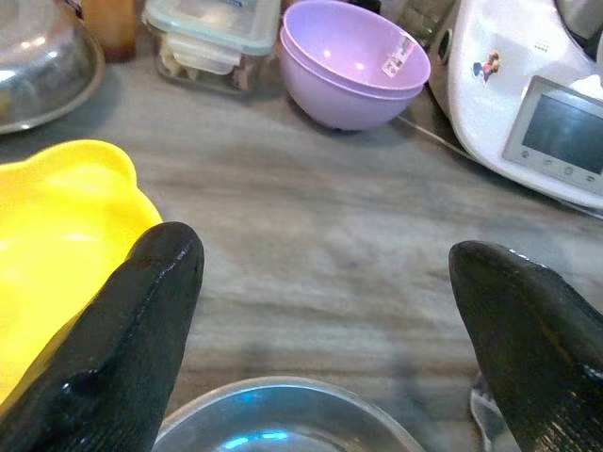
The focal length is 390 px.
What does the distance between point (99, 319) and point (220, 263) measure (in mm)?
188

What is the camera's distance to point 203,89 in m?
0.359

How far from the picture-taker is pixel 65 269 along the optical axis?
0.638 feet

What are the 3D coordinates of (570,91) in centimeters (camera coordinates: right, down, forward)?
(26.4, -13.5, 37.2)

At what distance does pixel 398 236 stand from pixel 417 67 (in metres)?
0.170

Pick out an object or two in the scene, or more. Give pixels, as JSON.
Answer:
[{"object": "lilac plastic bowl", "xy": [353, 75]}]

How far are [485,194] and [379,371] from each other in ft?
0.791

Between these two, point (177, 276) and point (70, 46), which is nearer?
point (177, 276)

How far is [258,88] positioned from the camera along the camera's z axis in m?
0.384

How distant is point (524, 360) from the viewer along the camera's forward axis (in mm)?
70

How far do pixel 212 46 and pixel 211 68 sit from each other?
0.67 inches

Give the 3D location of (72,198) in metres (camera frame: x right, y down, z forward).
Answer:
(-0.124, -0.016, 0.201)

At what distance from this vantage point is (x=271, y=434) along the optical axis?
0.184 metres

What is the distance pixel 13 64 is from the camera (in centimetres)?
23.9

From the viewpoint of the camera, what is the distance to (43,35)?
25.7 cm

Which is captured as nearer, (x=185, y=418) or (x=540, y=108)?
(x=185, y=418)

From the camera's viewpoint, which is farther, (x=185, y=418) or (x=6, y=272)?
(x=6, y=272)

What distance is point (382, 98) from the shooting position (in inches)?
12.57
